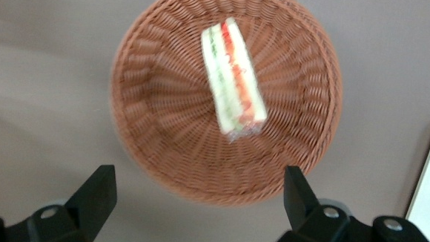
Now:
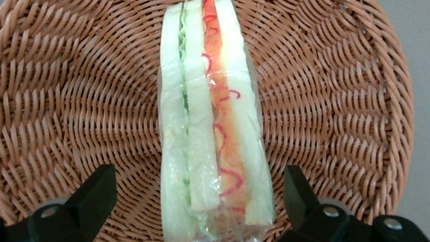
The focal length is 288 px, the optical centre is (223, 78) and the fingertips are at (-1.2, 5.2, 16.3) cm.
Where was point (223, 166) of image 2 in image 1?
[242, 100]
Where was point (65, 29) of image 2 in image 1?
[148, 50]
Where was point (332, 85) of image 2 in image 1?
[300, 60]
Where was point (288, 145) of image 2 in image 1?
[279, 97]
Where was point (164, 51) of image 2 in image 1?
[206, 55]
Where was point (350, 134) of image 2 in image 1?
[313, 86]
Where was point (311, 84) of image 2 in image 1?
[288, 61]
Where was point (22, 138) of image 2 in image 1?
[133, 113]
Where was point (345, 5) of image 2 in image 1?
[295, 18]
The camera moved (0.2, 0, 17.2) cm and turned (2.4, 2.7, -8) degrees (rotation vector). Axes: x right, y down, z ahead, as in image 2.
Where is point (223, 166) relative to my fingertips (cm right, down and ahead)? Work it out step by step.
Match in image 1: (242, 100)
Lens distortion: small
Without the rotation = (242, 100) rotated by (-2.4, -2.7, 8) degrees = (224, 114)
Parallax in y = 114 - 166 = -52 px
Pixels from centre = 114 - 78 = 36 px
Depth = (focal length · move down - pixels from centre · move ahead) / parallax = (288 · 0 - 36 · 17.2) / (-52) = (0 - 619.2) / (-52) = -619.2 / (-52) = 11.9 cm
Right of the camera = (x - centre x) · depth / focal length = (223 - 223) · 11.9 / 288 = 0.0 cm
Down from the camera = (y - centre y) · depth / focal length = (166 - 78) · 11.9 / 288 = 3.6 cm
From the fingertips = (right, down, depth) - fingertips = (0.0, 3.6, 11.9) - (-1.2, 5.2, 16.3) = (1.2, -1.6, -4.4) cm
Between the fingers? no
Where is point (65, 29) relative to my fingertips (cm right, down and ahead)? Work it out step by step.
Match in image 1: (148, 50)
Lens distortion: small
Without the rotation = (148, 50) rotated by (-2.4, -2.7, 8) degrees = (138, 51)
Parallax in x = 138 - 65 = 73 px
Pixels from centre = 138 - 223 = -85 px
Depth = (focal length · move right - pixels from centre · move ahead) / parallax = (288 · 0.2 - (-85) · 17.2) / 73 = (57.6 - (-1462)) / 73 = 1519.6 / 73 = 20.8 cm
Right of the camera = (x - centre x) · depth / focal length = (65 - 223) · 20.8 / 288 = -11.4 cm
Down from the camera = (y - centre y) · depth / focal length = (29 - 78) · 20.8 / 288 = -3.5 cm
From the fingertips = (right, down, depth) - fingertips = (-11.4, -3.5, 20.8) - (-1.2, 5.2, 16.3) = (-10.2, -8.7, 4.5) cm
Between the fingers? no
